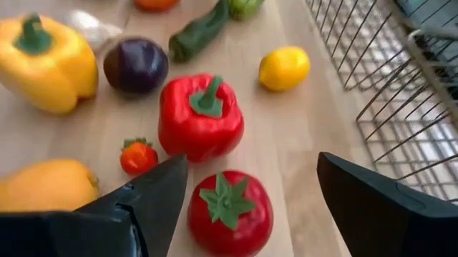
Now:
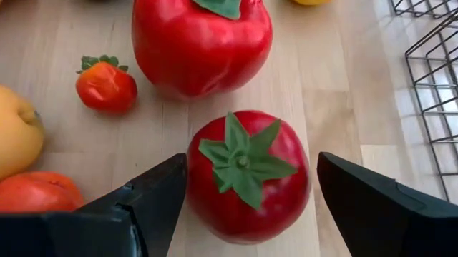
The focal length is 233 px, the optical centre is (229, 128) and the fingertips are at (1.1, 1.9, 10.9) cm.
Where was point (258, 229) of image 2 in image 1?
[237, 249]
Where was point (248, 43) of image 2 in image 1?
[227, 129]
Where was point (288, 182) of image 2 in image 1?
[256, 217]
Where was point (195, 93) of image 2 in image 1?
[196, 161]
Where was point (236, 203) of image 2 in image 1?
[222, 229]
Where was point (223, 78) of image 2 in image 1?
[214, 151]
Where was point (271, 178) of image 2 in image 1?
[244, 212]
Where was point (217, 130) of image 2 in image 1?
[211, 183]
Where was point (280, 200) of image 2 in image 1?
[250, 228]
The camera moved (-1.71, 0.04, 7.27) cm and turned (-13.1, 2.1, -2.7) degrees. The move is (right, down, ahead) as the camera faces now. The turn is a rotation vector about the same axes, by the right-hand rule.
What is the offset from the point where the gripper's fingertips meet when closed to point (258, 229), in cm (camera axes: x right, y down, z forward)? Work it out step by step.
Same point in image 1: (237, 249)
Lens distortion: small
With the camera's turn undone = (237, 249) rotated by (13.1, -2.1, 2.7) degrees = (224, 188)
Parallax in y = 188 - 229 = -41 px
Pixels from centre = 188 - 128 = 60 px
Depth = (focal length * move down - pixels from centre * move ahead) / parallax = (233 * 0.04 - 60 * 7.27) / (-41) = (9.32 - 436.2) / (-41) = -426.88 / (-41) = 10.4 cm
Right of the camera = (x - centre x) * depth / focal length = (258 - 229) * 10.4 / 233 = 1.3 cm
Down from the camera = (y - centre y) * depth / focal length = (229 - 128) * 10.4 / 233 = 4.5 cm
Offset = (right, down, depth) - fingertips = (1.3, 4.5, 10.4) - (1.1, 1.9, 10.9) = (0.2, 2.6, -0.5) cm
Is that point where the fingertips would close? no
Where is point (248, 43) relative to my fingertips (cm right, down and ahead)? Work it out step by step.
Same point in image 1: (227, 129)
Lens distortion: small
With the camera's turn undone = (227, 129) rotated by (13.1, -2.1, 2.7) degrees = (219, 75)
Parallax in y = 75 - 43 = 32 px
Pixels from centre = 75 - 128 = -53 px
Depth = (focal length * move down - pixels from centre * move ahead) / parallax = (233 * 0.04 - (-53) * 7.27) / 32 = (9.32 - (-385.31)) / 32 = 394.63 / 32 = 12.3 cm
Right of the camera = (x - centre x) * depth / focal length = (248 - 229) * 12.3 / 233 = 1.0 cm
Down from the camera = (y - centre y) * depth / focal length = (43 - 128) * 12.3 / 233 = -4.5 cm
Offset = (right, down, depth) - fingertips = (1.0, -4.5, 12.3) - (1.1, 1.9, 10.9) = (-0.1, -6.4, 1.4) cm
Is that point where the fingertips would close? no
